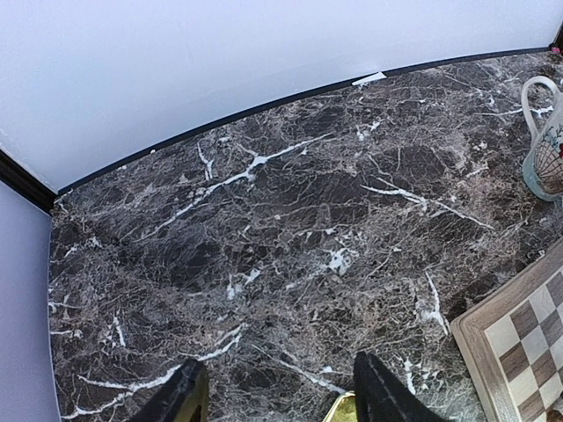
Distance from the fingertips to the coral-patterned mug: 15.3 in.
